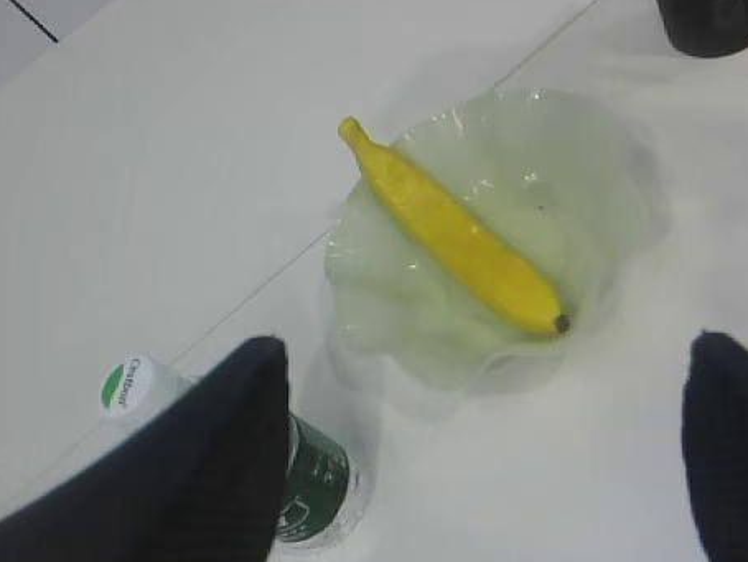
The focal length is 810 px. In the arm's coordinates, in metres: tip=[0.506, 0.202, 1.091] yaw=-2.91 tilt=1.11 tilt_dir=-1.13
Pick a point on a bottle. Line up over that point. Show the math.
Bottle: at (317, 478)
Going straight down, the gripper lands: below the image
Gap right in the image ≈ -0.202 m
Gap up in the image ≈ 0.106 m
Image right, in the arm's axes = (cos(yaw), sin(yaw)) = (cos(-2.91), sin(-2.91)) = (-0.973, -0.230)
Image up, in the arm's axes = (-sin(yaw), cos(yaw)) = (0.230, -0.973)
Move = gap right × image right + gap up × image up = -0.202 × (-0.973, -0.230) + 0.106 × (0.230, -0.973) = (0.221, -0.057) m
New position = tip + move = (0.506, 0.202) + (0.221, -0.057) = (0.727, 0.145) m
Length of the move = √(0.221² + (-0.057)²) = 0.228 m
Lined up before the move (within 0.02 m)? 0.228 ≥ 0.02, so no
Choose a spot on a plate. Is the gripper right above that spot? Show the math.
Plate: at (600, 182)
Going straight down, the gripper lands: below the image
Gap right in the image ≈ -0.037 m
Gap up in the image ≈ 0.289 m
Image right, in the arm's axes = (cos(yaw), sin(yaw)) = (cos(-2.91), sin(-2.91)) = (-0.973, -0.230)
Image up, in the arm's axes = (-sin(yaw), cos(yaw)) = (0.230, -0.973)
Move = gap right × image right + gap up × image up = -0.037 × (-0.973, -0.230) + 0.289 × (0.230, -0.973) = (0.102, -0.273) m
New position = tip + move = (0.506, 0.202) + (0.102, -0.273) = (0.608, -0.071) m
Length of the move = √(0.102² + (-0.273)²) = 0.291 m
Lined up (within 0.02 m)? 0.291 ≥ 0.02, so no
